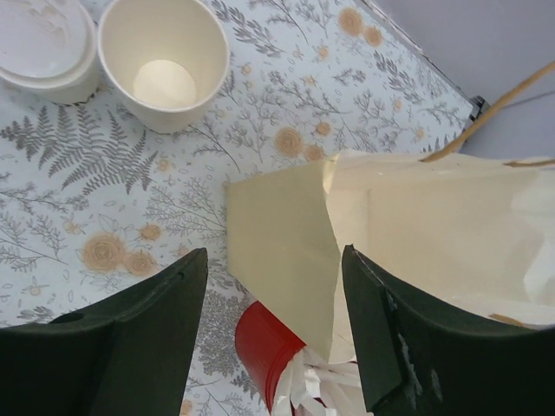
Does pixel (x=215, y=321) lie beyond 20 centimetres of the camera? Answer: yes
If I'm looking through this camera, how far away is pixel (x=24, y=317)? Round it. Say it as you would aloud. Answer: thirty-six centimetres
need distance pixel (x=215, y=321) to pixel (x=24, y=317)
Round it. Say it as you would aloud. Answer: twenty-one centimetres
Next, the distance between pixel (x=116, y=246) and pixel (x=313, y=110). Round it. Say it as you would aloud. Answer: thirty-one centimetres
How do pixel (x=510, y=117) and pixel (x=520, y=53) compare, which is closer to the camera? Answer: pixel (x=520, y=53)
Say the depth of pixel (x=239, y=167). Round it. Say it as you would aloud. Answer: forty-four centimetres
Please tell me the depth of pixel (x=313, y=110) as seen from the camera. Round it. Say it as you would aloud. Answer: forty-seven centimetres
